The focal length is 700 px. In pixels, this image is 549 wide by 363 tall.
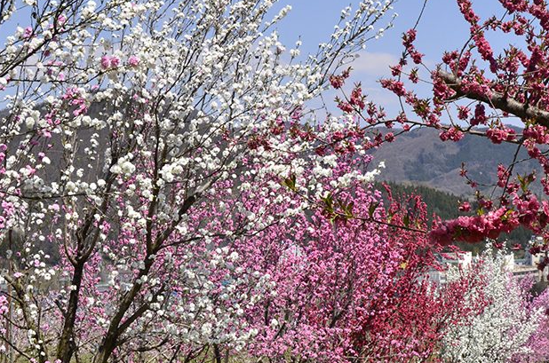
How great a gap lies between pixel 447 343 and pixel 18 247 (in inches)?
794

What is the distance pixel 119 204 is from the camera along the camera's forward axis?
36.9 ft

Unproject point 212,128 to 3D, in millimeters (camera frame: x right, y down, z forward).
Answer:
(-862, -749, 9958)

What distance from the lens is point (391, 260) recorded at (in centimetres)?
1741

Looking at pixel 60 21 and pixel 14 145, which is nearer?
pixel 60 21

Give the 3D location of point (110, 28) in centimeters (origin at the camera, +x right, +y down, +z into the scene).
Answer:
(-156, -146, 687)

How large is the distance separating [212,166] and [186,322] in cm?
318

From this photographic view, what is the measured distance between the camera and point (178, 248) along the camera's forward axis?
12017mm

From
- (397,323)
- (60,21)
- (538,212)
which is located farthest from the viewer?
(397,323)

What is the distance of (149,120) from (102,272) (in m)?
7.05

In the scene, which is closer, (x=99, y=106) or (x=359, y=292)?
(x=99, y=106)

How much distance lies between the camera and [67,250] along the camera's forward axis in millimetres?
11814

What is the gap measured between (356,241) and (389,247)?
1.07 metres

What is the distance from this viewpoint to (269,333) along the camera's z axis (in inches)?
625

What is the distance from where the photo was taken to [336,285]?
17231 mm

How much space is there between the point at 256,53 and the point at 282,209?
8.41 ft

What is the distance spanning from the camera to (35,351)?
11.4 meters

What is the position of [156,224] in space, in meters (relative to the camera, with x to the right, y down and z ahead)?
(-1.75, 0.64, 10.55)

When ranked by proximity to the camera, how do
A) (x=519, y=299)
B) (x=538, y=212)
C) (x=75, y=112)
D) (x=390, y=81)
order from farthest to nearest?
(x=519, y=299) > (x=75, y=112) > (x=390, y=81) > (x=538, y=212)

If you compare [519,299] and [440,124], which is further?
[519,299]

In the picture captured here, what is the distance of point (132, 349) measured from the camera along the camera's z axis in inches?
465

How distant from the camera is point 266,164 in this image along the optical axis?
34.1 ft

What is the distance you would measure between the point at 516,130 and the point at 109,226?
8.17 meters
